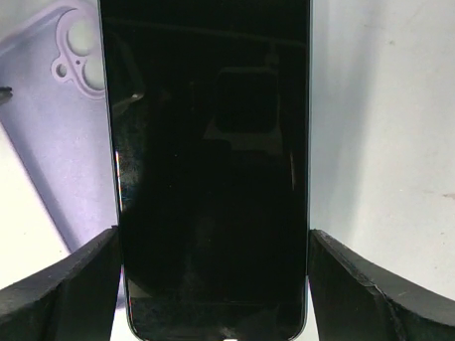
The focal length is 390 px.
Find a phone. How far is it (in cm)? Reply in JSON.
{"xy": [211, 141], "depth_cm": 13.6}
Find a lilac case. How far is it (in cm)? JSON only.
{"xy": [54, 120], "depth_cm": 20.0}
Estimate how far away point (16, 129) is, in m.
0.21
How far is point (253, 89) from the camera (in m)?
0.13
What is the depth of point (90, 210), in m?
0.21
